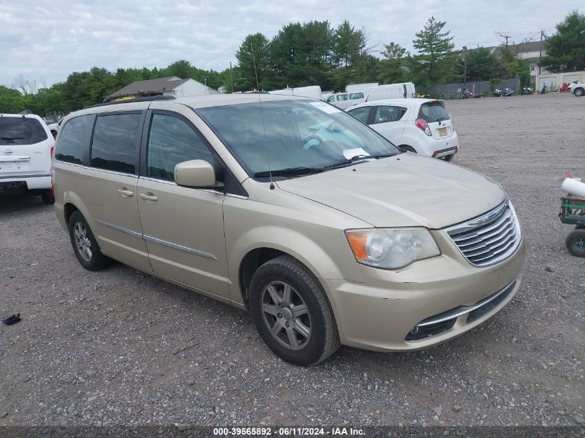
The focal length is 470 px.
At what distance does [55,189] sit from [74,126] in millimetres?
797

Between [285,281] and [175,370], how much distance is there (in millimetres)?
1053

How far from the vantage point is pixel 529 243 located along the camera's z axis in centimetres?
512

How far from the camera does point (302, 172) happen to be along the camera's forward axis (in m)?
3.36

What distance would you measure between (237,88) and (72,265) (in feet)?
9.71

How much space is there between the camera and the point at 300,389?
9.67 feet

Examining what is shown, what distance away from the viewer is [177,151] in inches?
147

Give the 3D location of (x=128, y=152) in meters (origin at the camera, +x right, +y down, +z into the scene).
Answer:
(-1.47, -0.59, 4.21)

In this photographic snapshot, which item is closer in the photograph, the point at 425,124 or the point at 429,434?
the point at 429,434

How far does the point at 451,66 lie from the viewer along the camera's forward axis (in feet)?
221

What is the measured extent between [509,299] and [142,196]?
2901 mm

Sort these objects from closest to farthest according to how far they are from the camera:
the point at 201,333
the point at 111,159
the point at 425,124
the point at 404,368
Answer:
the point at 404,368 → the point at 201,333 → the point at 111,159 → the point at 425,124

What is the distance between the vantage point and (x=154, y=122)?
13.1ft

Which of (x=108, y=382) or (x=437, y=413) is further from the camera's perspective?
(x=108, y=382)

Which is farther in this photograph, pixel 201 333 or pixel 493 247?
pixel 201 333

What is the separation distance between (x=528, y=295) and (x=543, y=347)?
2.80 ft

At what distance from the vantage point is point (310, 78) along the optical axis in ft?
216

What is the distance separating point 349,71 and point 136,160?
2709 inches

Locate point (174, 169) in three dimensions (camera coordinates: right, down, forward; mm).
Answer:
(-907, -382, 3611)

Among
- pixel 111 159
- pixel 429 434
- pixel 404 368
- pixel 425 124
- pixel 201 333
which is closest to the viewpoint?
pixel 429 434

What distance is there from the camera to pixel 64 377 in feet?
10.8

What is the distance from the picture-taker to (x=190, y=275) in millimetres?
3758

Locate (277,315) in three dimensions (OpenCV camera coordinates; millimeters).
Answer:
(-97, 641, 3141)
